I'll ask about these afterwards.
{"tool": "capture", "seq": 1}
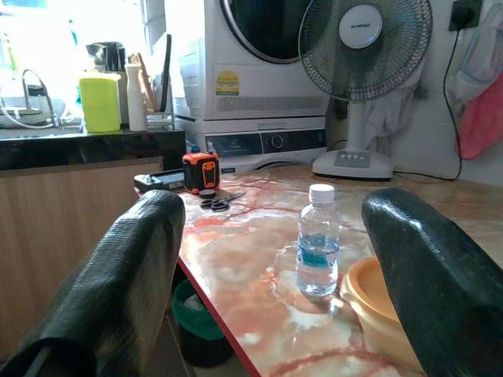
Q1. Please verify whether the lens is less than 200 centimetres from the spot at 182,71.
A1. Yes

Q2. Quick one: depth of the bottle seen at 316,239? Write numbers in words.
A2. Thirty-eight centimetres

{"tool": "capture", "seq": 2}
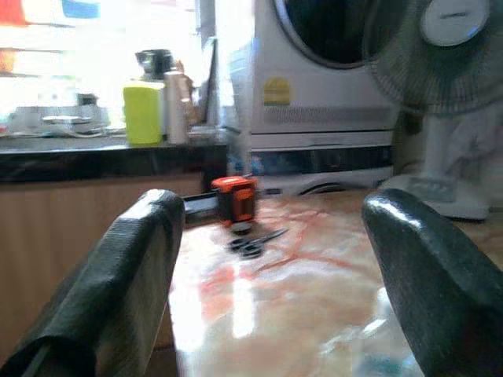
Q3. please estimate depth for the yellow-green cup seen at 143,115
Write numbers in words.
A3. One hundred seven centimetres

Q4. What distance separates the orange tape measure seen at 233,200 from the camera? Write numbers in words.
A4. Sixty-five centimetres

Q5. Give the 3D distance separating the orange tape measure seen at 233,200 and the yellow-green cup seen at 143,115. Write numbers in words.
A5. Sixty centimetres

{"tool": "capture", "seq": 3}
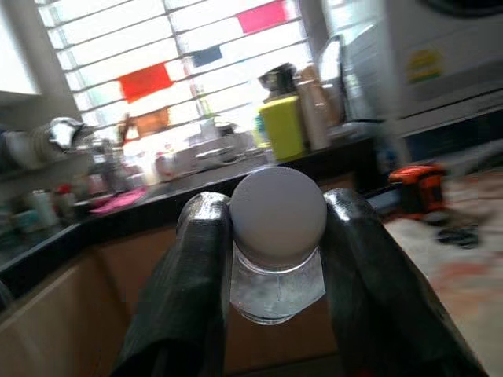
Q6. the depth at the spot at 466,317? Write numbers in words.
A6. Thirty-five centimetres

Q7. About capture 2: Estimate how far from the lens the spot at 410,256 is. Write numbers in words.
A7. Seven centimetres

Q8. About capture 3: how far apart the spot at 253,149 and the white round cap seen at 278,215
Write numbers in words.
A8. One hundred thirty-nine centimetres

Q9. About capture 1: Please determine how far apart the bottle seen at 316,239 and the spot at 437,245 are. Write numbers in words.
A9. Thirty-two centimetres

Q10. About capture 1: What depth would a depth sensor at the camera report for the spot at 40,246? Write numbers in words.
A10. One hundred nine centimetres

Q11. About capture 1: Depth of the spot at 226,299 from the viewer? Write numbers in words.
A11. Forty centimetres

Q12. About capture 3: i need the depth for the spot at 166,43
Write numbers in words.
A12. One hundred fifty-one centimetres

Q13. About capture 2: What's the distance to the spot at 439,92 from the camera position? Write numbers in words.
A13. Seventy centimetres

